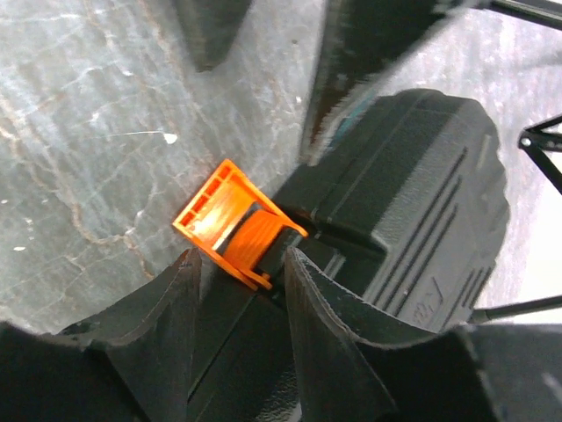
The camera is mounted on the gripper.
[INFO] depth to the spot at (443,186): 17.3 cm.
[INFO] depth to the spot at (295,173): 20.1 cm.
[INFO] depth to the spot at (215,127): 16.1 cm.
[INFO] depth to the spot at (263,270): 16.0 cm.
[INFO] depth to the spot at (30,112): 11.1 cm.
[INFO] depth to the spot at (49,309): 12.9 cm.
